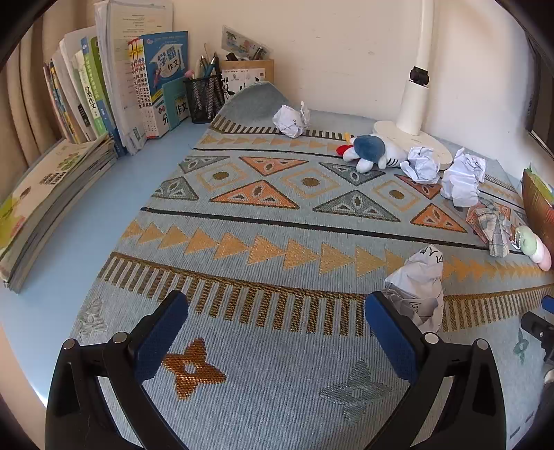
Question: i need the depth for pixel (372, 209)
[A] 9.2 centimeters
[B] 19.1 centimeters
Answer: [B] 19.1 centimeters

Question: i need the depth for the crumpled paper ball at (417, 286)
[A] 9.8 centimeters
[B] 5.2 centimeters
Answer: [A] 9.8 centimeters

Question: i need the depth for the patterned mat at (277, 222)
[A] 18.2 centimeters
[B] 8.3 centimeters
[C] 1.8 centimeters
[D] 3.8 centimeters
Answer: [A] 18.2 centimeters

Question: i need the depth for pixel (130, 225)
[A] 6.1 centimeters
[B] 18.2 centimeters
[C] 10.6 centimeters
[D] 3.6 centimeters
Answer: [B] 18.2 centimeters

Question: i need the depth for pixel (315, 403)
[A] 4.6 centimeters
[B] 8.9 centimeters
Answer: [B] 8.9 centimeters

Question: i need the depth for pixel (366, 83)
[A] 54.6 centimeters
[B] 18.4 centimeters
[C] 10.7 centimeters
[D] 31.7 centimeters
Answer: [D] 31.7 centimeters

